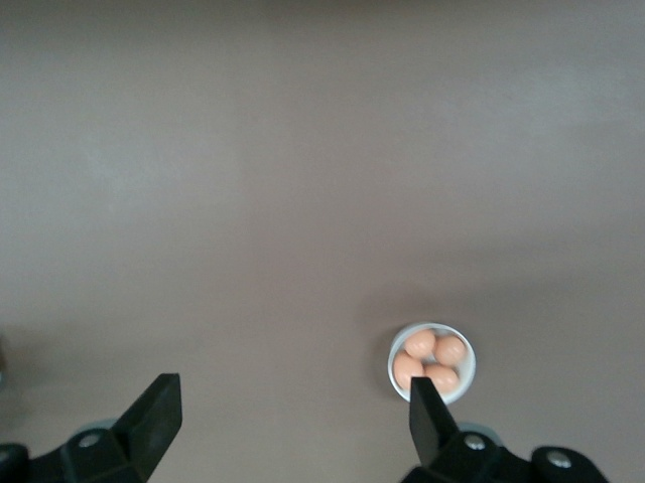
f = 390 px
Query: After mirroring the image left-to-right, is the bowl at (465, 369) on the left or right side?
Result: Left
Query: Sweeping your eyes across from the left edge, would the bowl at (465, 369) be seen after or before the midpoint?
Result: After
